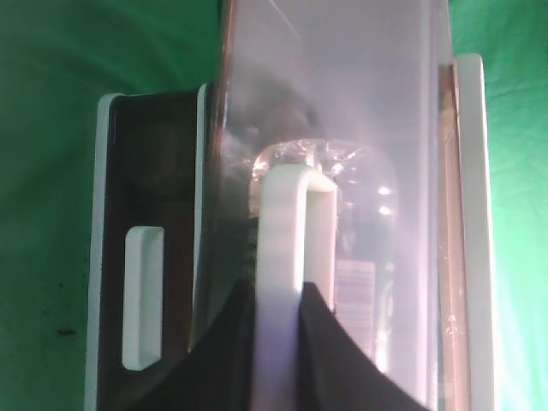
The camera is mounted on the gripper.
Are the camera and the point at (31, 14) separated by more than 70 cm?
no
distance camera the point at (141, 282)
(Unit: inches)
roughly 11.3 in
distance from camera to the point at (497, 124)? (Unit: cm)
roughly 46.6 cm
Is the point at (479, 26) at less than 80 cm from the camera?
yes
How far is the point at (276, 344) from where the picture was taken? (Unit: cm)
roughly 9.8 cm
